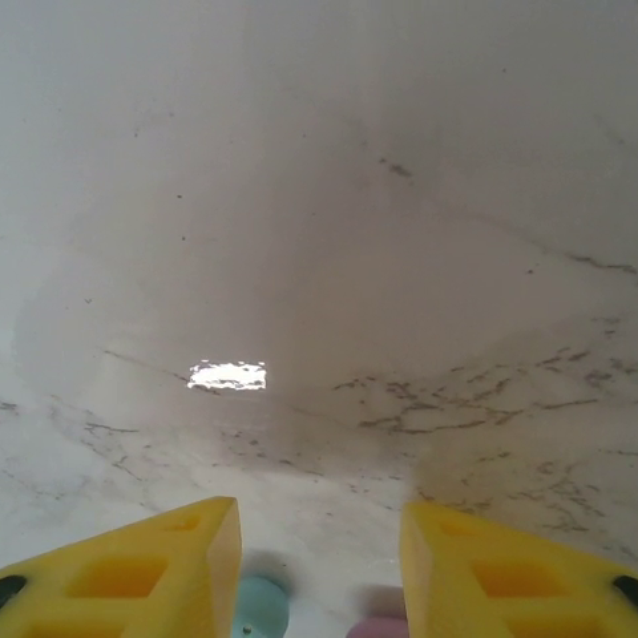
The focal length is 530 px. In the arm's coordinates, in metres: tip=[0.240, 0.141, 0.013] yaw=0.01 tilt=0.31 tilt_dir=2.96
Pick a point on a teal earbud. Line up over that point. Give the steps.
Teal earbud: at (259, 609)
Spot straight below the gripper: (332, 494)
Offset right in the image ≈ -0.012 m
Offset up in the image ≈ -0.027 m
Image right, in the arm's axes = (cos(yaw), sin(yaw)) = (cos(0.01), sin(0.01)) = (1.000, 0.010)
Image up, in the arm's axes = (-sin(yaw), cos(yaw)) = (-0.010, 1.000)
Move = offset right × image right + offset up × image up = -0.012 × (1.000, 0.010) + (-0.027) × (-0.010, 1.000) = (-0.012, -0.027) m
Target = tip + move = (0.240, 0.141) + (-0.012, -0.027) = (0.228, 0.114) m
Distance to move = √((-0.012)² + (-0.027)²) = 0.030 m
Lined up to begin with (within 0.02 m)? 0.030 ≥ 0.02, so no
